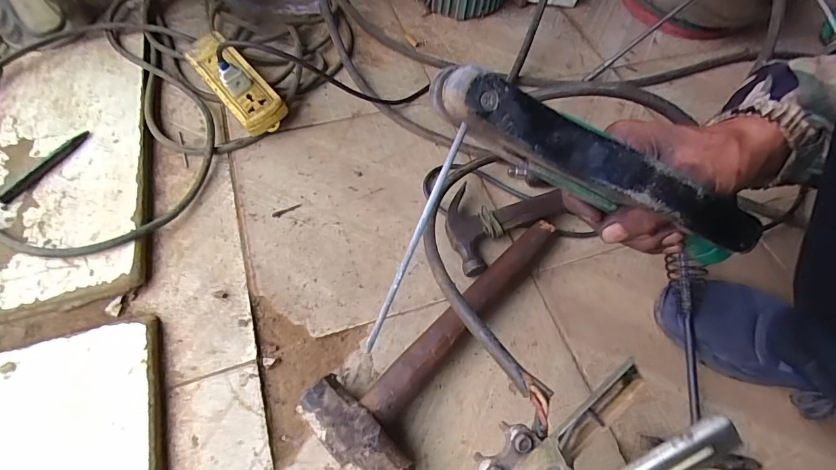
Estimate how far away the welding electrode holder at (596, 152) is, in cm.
22.8
